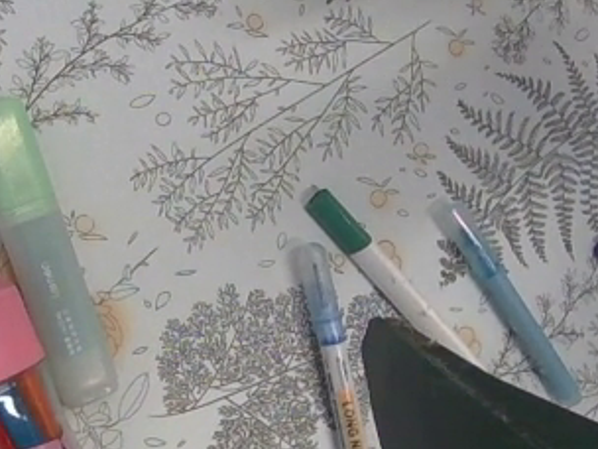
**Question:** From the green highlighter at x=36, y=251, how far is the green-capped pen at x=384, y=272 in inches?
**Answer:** approximately 6.1 inches

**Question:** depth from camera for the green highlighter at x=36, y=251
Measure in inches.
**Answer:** approximately 10.6 inches

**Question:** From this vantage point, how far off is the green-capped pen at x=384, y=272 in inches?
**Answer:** approximately 13.8 inches

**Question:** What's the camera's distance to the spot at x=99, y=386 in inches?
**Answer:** approximately 11.0 inches

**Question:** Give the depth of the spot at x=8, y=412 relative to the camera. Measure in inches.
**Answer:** approximately 9.5 inches

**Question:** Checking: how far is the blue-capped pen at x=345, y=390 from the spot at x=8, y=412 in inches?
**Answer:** approximately 5.8 inches

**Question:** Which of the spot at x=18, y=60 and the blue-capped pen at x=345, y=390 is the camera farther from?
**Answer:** the blue-capped pen at x=345, y=390

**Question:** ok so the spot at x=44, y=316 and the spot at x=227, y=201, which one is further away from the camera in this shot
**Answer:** the spot at x=227, y=201

